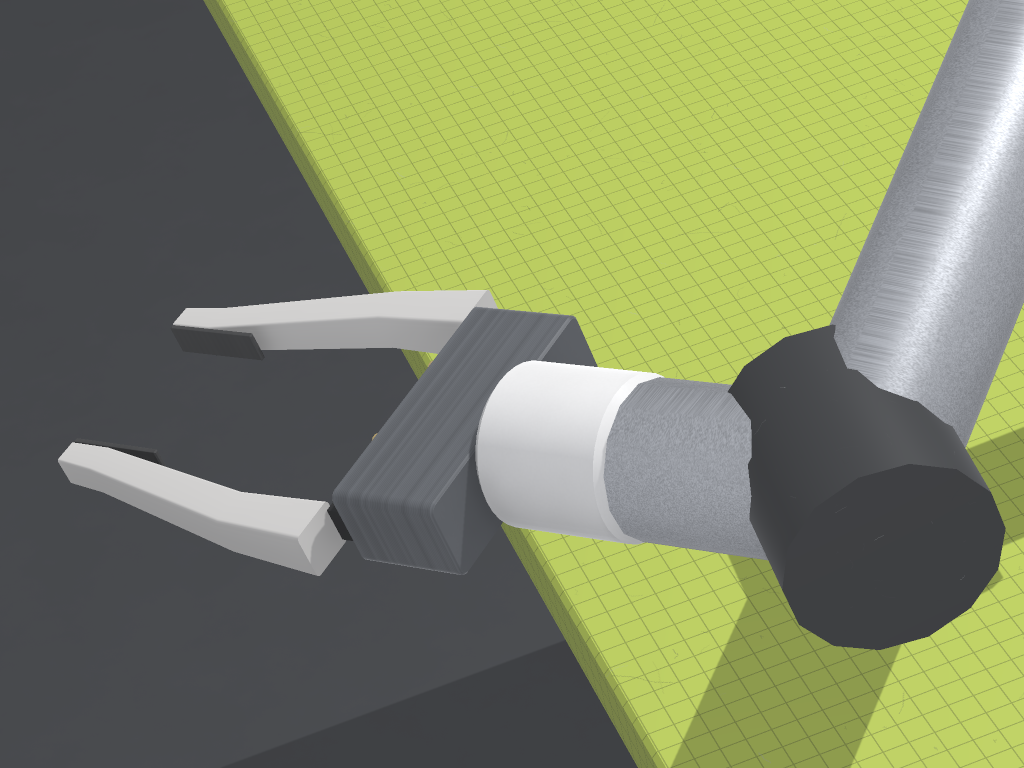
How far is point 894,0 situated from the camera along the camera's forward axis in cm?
132.2

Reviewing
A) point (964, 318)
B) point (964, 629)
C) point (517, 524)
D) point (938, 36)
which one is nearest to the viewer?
point (964, 318)

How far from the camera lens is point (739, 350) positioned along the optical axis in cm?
113.2

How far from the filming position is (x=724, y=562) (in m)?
1.034

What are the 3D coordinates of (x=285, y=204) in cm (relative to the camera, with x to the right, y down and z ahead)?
(-19.5, -15.5, 250.0)

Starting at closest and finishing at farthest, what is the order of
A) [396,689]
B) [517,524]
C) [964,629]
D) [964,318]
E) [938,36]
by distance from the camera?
[964,318]
[517,524]
[964,629]
[938,36]
[396,689]

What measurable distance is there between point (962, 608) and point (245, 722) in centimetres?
122.4

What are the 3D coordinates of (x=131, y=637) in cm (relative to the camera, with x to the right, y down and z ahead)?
(-27.2, 18.1, 207.5)

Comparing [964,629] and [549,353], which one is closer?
[549,353]

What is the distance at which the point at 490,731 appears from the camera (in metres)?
1.931

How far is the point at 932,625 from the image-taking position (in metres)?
0.810

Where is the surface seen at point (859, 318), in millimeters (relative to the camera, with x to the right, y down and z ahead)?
(99, -19, 823)

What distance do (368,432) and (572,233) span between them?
1.015 meters

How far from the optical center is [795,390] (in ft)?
2.665

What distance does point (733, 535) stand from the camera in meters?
0.825

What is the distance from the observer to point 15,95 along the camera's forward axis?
2740 mm

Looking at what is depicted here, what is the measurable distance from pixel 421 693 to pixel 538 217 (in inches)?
31.32

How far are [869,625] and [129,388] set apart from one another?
1572mm

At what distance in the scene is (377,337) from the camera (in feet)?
3.170

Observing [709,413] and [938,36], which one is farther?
[938,36]

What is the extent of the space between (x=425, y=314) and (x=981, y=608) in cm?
21.7
